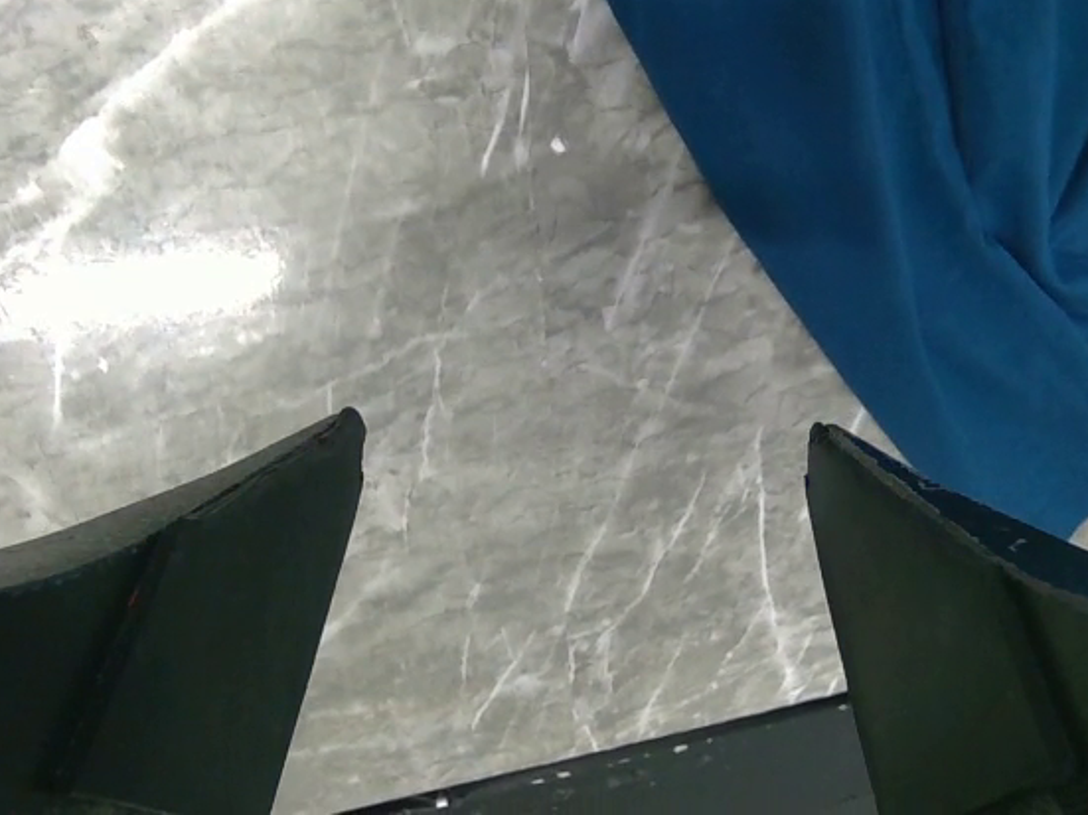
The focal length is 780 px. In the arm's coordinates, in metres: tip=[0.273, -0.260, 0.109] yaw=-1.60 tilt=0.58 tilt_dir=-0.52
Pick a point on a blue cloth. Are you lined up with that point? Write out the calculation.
Blue cloth: pixel (956, 95)
Going straight down, the gripper lands at: (504, 291)
Gap right in the image: about 0.142 m
Gap up in the image: about 0.056 m
Image right, in the arm's axes = (cos(yaw), sin(yaw)) = (cos(-1.60), sin(-1.60)) = (-0.029, -1.000)
Image up, in the arm's axes = (-sin(yaw), cos(yaw)) = (1.000, -0.029)
Move = gap right * image right + gap up * image up = 0.142 * (-0.029, -1.000) + 0.056 * (1.000, -0.029) = (0.052, -0.144) m
Goal = tip + move = (0.273, -0.260) + (0.052, -0.144) = (0.325, -0.404) m
Length of the move = sqrt(0.052^2 + (-0.144)^2) = 0.153 m
Lined up (within 0.02 m)? 0.153 >= 0.02, so no
